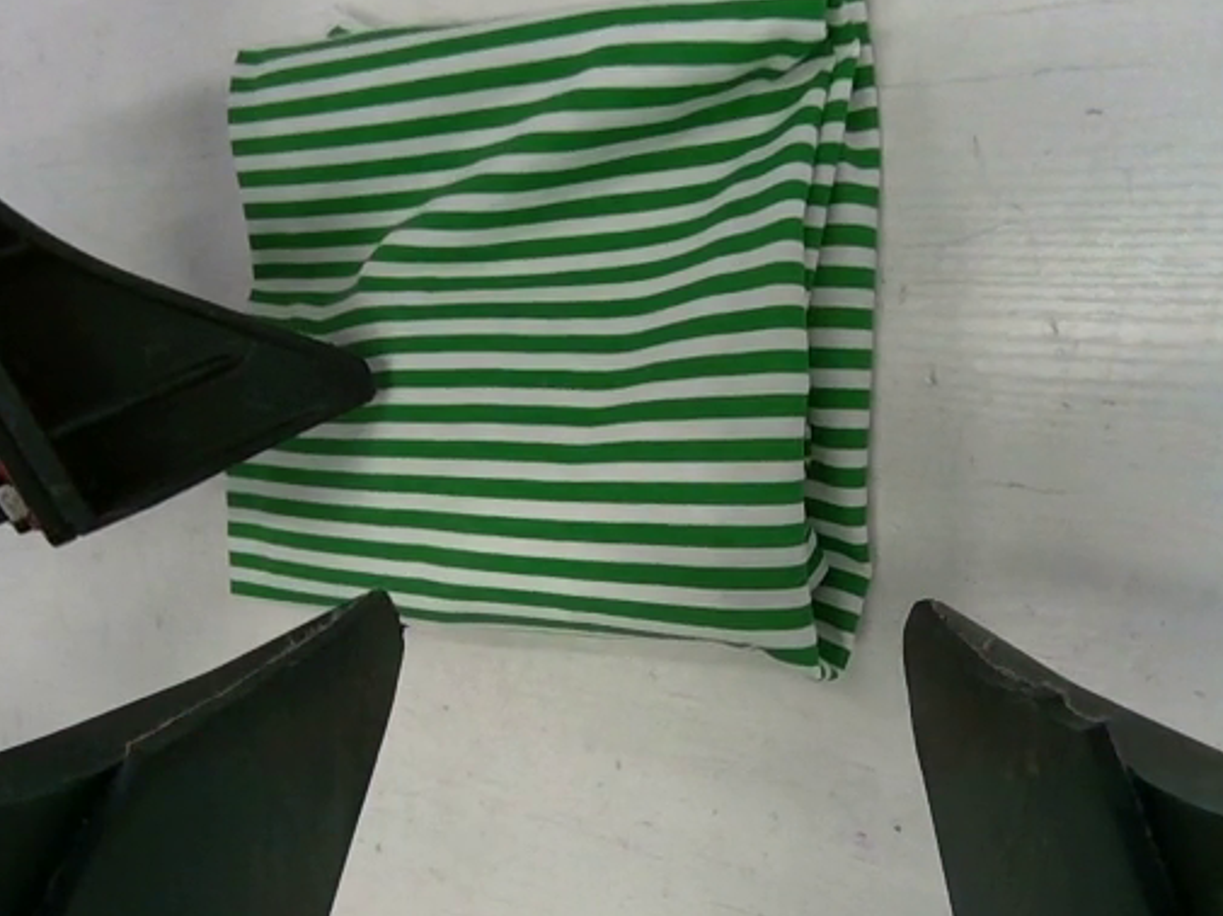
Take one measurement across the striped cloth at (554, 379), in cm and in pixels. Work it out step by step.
Real size ≈ 16.7 cm
Edge pixels: (554, 15), (554, 628)
Size in pixels = 628 − 15 = 613 px
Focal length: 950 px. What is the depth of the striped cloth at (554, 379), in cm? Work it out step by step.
Distance from the camera = focal length × real size / size in pixels = 950 × 16.7 / 613 = 25.9 cm
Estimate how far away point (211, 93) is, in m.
0.35
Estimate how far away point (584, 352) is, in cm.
26.2
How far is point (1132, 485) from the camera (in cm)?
21.6
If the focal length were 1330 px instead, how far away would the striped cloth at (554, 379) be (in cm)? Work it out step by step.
Distance from the camera = focal length × real size / size in pixels = 1330 × 16.7 / 613 = 36.2 cm
